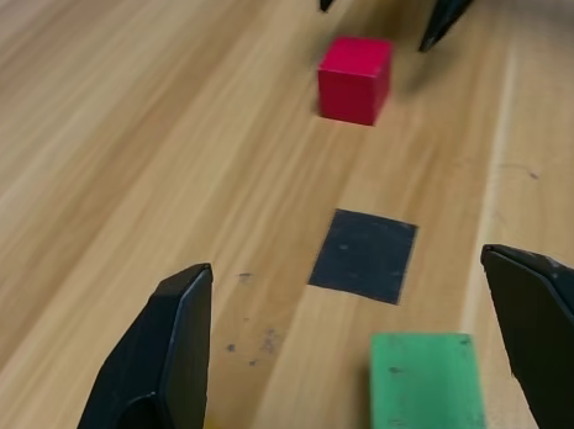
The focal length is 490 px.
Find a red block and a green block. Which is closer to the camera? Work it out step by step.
Red block: at (356, 64), depth ≈ 31.5 cm
Green block: at (427, 403), depth ≈ 18.1 cm
Comparison: 18.1 < 31.5
Answer: green block
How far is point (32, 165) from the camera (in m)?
0.350
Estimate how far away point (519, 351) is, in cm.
10.8
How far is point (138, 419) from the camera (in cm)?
7.8
